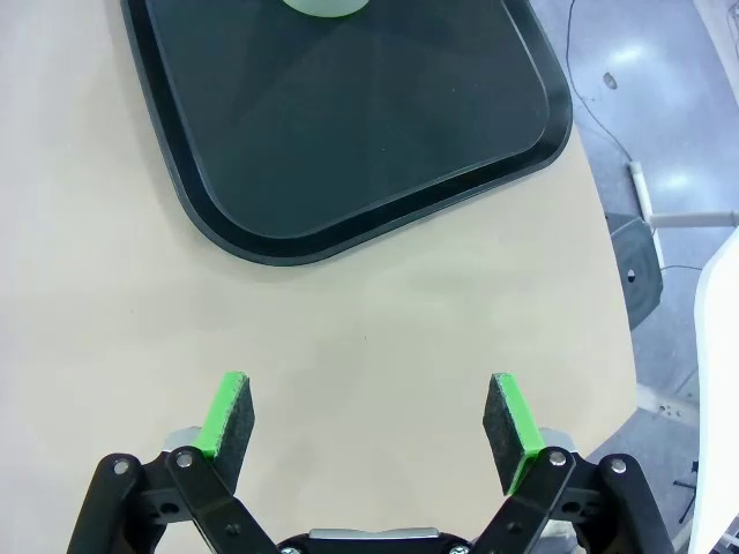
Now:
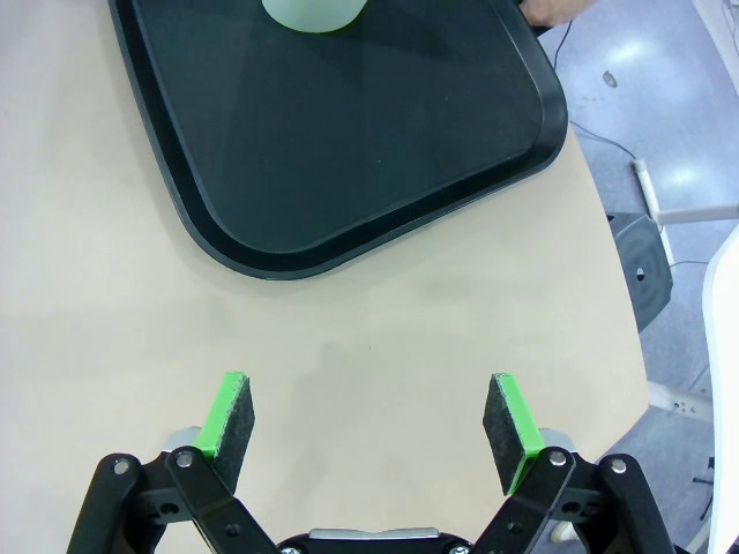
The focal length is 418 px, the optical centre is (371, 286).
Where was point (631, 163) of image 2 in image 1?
[626, 165]
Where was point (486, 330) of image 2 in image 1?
[482, 325]
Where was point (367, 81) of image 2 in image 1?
[375, 69]
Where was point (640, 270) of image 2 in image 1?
[631, 272]
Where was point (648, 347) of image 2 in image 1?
[635, 350]
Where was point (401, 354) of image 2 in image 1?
[397, 346]
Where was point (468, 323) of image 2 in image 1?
[464, 317]
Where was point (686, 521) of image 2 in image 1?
[666, 523]
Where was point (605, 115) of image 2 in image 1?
[603, 116]
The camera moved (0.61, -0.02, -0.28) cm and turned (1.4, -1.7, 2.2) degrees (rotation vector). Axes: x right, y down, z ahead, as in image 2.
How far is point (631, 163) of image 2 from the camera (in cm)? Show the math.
In image 1: (626, 165)
Lens distortion: too large to triangulate
Depth by eye ≈ 140.0 cm
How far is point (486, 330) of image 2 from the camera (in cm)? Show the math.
In image 1: (482, 325)
Lens distortion: small
Without the rotation = (482, 325) rotated by (-1.4, 1.7, -2.2) degrees = (497, 331)
Parallax in x = 497 - 486 = 11 px
Pixels from centre = 497 - 371 = 126 px
Depth = (focal length · move right - pixels from centre · move ahead) / parallax = (418 · 0.61 - 126 · (-0.28)) / 11 = (254.98 - (-35.28)) / 11 = 290.26 / 11 = 26.4 cm
